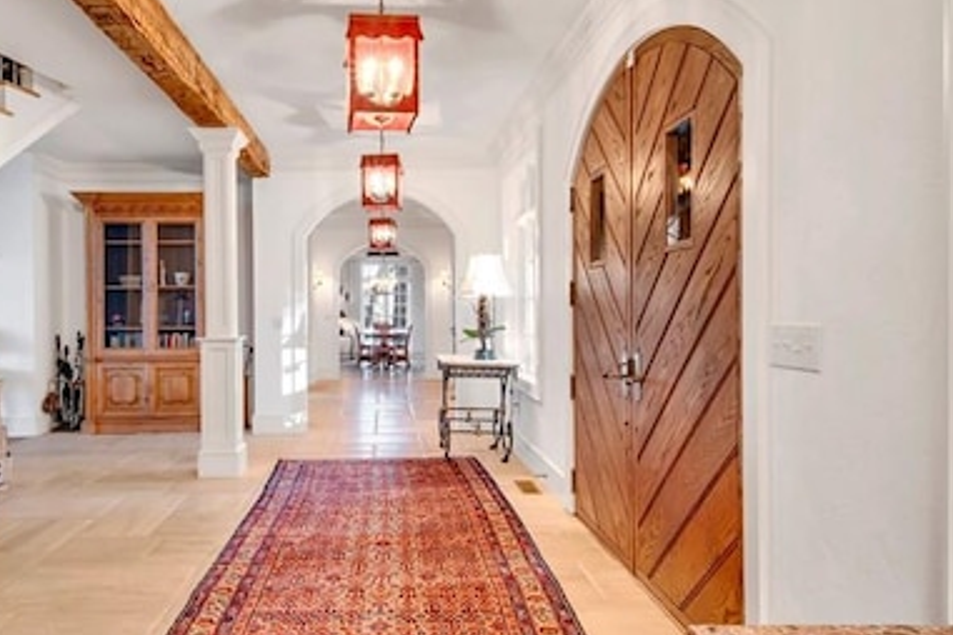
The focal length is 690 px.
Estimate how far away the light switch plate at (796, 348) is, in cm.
197.4
